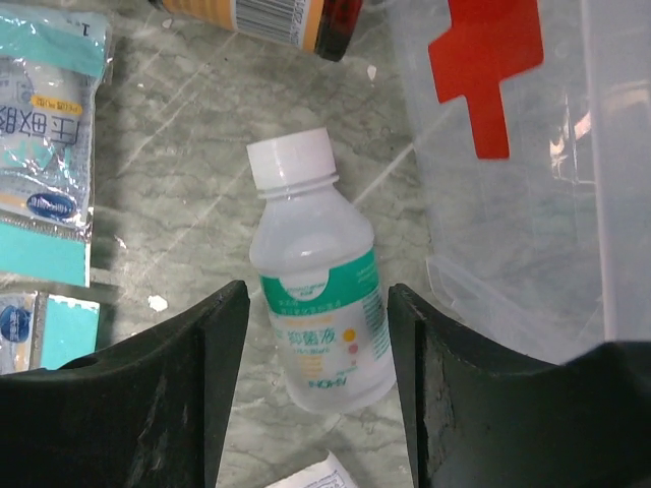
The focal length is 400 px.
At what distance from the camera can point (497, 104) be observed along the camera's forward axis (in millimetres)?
96

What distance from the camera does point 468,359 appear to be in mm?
75

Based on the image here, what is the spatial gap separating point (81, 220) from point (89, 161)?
2.2 centimetres

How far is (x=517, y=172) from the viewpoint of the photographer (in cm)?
9.4

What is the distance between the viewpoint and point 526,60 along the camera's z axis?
0.08 m

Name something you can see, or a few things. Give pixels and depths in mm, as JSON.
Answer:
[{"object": "white-capped bottle", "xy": [310, 225], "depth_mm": 132}]

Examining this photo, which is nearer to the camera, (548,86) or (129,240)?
(548,86)

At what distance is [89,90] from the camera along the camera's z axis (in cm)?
13.7

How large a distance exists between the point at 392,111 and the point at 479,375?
130 millimetres

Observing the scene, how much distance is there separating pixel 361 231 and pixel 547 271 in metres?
0.06

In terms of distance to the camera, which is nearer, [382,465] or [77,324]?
[77,324]

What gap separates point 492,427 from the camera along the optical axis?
5.5 centimetres

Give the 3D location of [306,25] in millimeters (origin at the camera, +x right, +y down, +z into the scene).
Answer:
(-8, -65, 121)

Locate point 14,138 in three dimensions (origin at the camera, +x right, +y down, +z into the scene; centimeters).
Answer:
(-10.8, -3.5, 13.4)

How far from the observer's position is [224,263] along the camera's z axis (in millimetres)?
170

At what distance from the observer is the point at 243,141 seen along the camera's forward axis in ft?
0.52

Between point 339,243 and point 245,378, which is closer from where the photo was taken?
point 339,243

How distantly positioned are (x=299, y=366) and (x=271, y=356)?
0.150 feet
